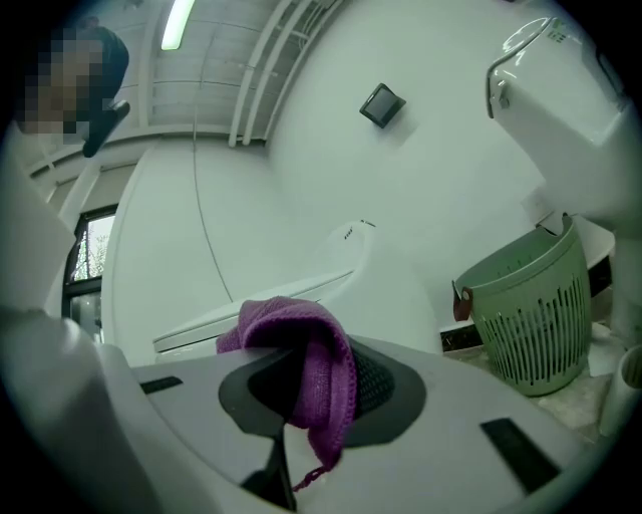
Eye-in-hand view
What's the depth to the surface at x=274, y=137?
160.0 cm or so.
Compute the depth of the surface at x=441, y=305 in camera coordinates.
52.0 cm or so.
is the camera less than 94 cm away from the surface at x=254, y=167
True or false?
False
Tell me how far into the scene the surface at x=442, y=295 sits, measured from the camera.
Around 51.6 cm.
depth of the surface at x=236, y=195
Roughly 125.3 cm.
